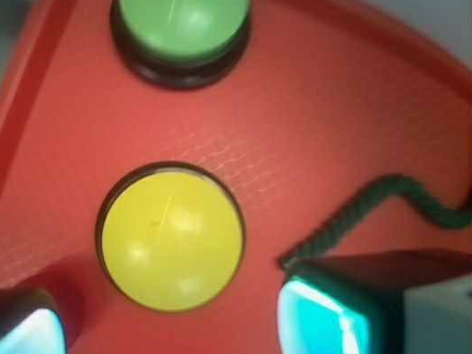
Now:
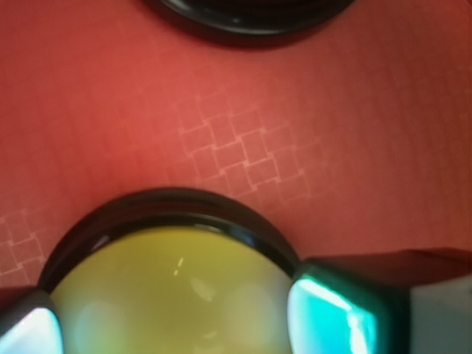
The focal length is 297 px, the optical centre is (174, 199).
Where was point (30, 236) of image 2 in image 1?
[88, 199]
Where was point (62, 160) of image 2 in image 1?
[102, 157]
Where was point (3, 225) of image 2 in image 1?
[73, 195]
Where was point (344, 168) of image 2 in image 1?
[250, 144]
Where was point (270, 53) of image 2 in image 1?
[202, 91]
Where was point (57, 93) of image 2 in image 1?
[96, 124]
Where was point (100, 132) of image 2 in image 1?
[120, 141]
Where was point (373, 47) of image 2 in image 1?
[257, 79]
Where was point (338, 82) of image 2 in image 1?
[240, 101]
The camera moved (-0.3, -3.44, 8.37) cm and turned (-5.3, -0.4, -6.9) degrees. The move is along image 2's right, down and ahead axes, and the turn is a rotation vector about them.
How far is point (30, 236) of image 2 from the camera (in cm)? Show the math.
Match in image 1: (88, 199)
Lens distortion: small
Without the rotation = (88, 199) rotated by (5.3, 0.4, 6.9) degrees = (92, 161)
Disparity in y = 161 - 236 = -75 px
Pixels from centre = 161 - 199 = -38 px
Depth = (focal length · move down - pixels from centre · move ahead) / disparity = (297 · (-3.44) - (-38) · 8.37) / (-75) = (-1021.68 - (-318.06)) / (-75) = -703.62 / (-75) = 9.4 cm
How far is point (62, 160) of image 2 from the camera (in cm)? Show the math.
Match in image 1: (102, 157)
Lens distortion: small
Without the rotation = (102, 157) rotated by (5.3, 0.4, 6.9) degrees = (110, 120)
Disparity in x = 110 - 62 = 48 px
Pixels from centre = 110 - 174 = -64 px
Depth = (focal length · move right - pixels from centre · move ahead) / disparity = (297 · (-0.3) - (-64) · 8.37) / 48 = (-89.1 - (-535.68)) / 48 = 446.58 / 48 = 9.3 cm
